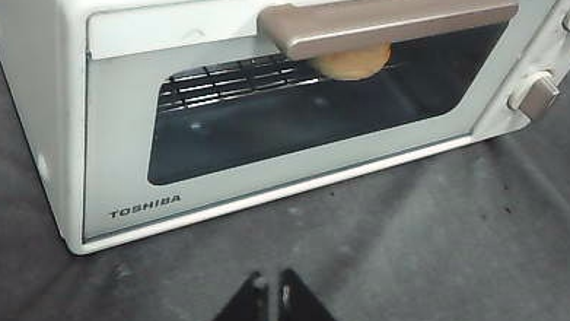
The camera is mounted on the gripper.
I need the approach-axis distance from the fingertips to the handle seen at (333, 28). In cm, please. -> roughly 17 cm
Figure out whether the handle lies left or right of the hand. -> right
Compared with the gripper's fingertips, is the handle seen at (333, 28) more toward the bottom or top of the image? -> top
